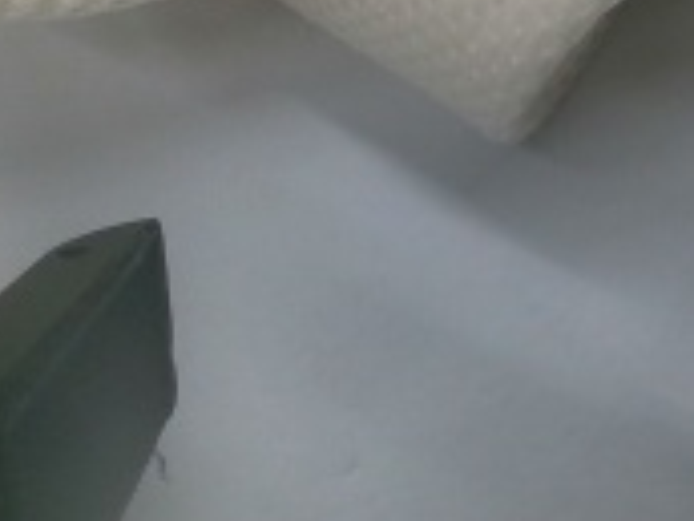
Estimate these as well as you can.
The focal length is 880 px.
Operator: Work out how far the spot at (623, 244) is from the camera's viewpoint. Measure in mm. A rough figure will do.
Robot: about 146 mm
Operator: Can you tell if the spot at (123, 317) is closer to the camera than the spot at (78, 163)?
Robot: yes
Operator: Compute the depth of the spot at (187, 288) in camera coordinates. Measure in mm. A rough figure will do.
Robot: about 155 mm
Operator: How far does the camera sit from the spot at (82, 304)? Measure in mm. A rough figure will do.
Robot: about 80 mm
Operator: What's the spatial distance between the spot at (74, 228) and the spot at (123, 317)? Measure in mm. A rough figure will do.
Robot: about 83 mm
